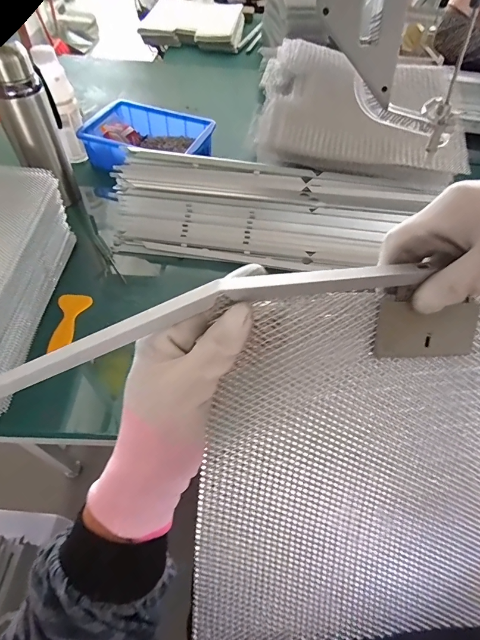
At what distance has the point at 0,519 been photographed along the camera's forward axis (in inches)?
29.08

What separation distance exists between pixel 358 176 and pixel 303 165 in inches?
3.88

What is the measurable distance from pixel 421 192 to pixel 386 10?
0.411 meters

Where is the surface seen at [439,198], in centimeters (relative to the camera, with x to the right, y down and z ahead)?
(11.9, -7.3, 20.9)

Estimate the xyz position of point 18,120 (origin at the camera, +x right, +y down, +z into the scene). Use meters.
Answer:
(-0.345, -0.311, 0.543)

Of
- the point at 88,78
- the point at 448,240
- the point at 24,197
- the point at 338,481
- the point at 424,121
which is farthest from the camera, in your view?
the point at 88,78

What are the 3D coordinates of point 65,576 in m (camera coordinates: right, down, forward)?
(-0.100, 0.148, 0.201)

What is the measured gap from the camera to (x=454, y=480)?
35.1 cm

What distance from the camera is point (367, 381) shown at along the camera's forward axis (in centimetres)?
33.1

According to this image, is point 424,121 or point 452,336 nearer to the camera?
point 452,336

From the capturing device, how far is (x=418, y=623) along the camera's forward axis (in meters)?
0.314

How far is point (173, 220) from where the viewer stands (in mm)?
612

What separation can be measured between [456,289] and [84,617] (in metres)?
0.290

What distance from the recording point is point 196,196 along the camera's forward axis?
0.600 m

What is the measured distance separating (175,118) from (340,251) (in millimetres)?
487

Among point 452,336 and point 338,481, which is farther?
point 338,481

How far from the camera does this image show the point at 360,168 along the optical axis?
601 millimetres

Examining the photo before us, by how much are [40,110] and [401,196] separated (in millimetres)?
617

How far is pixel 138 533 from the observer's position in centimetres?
20.6

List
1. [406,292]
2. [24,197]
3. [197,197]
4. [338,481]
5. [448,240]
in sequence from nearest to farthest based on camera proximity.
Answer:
[448,240], [406,292], [338,481], [24,197], [197,197]

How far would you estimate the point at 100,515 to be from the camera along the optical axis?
0.196 meters

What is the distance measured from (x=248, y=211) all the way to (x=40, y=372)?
0.470 meters

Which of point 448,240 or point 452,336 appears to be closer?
point 448,240
